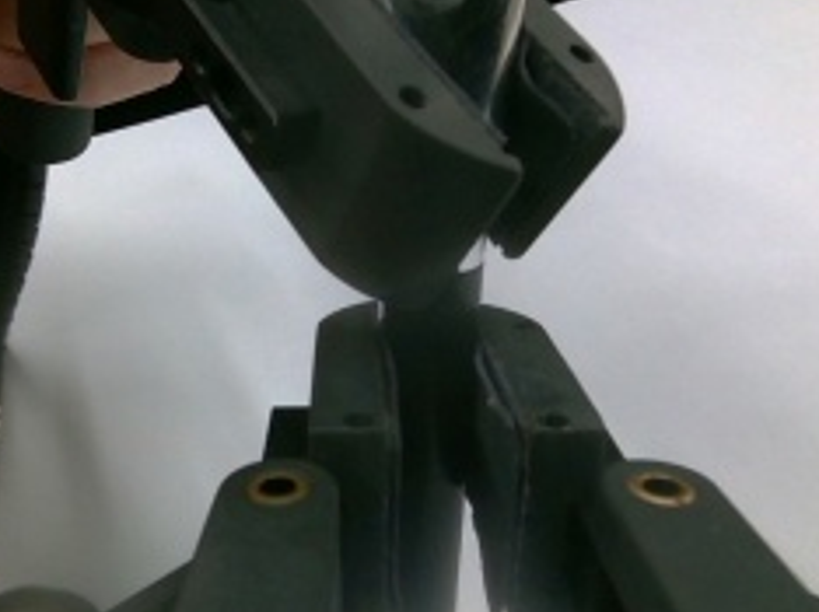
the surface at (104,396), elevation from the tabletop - 0.000 m
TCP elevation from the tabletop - 0.102 m
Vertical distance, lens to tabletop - 0.177 m
